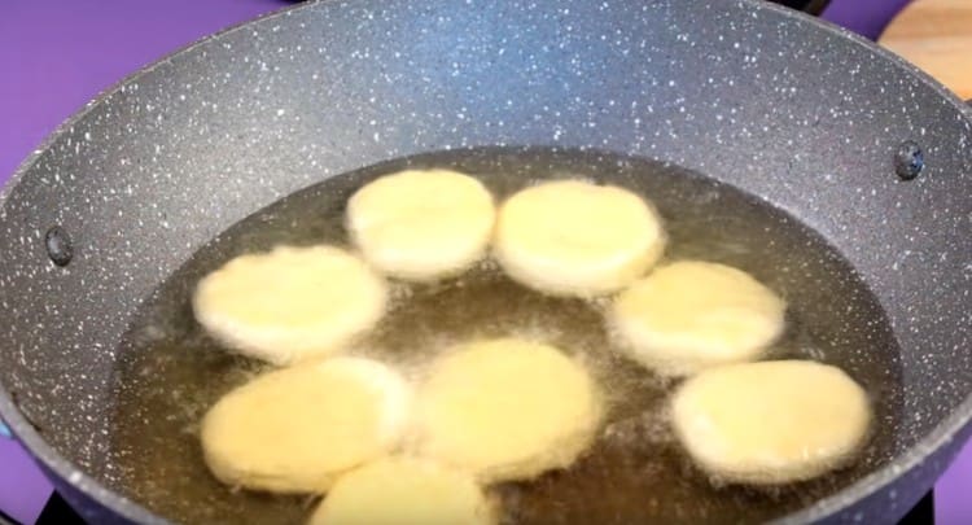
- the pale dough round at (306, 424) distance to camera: 49.9 centimetres
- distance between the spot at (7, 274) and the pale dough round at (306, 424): 9.9 centimetres
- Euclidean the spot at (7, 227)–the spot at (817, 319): 25.0 centimetres
